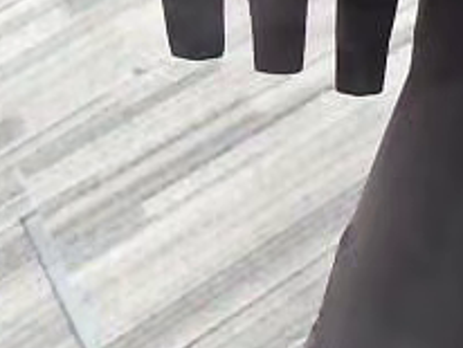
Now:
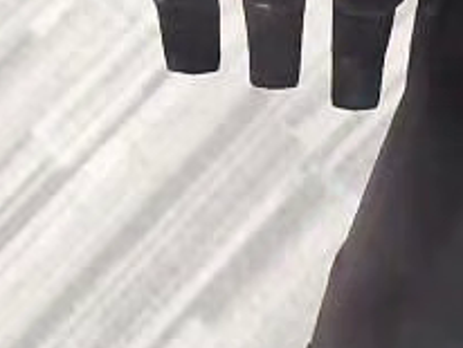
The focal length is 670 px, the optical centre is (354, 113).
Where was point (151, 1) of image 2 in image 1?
moved
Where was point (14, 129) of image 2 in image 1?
moved
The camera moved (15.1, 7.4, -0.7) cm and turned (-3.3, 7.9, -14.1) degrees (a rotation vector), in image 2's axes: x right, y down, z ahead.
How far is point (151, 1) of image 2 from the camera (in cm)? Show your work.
In image 1: it moved, so can't triangulate
Depth by eye ≈ 6.5 cm
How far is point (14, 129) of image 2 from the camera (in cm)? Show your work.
In image 1: it moved, so can't triangulate
Depth by eye ≈ 6.5 cm
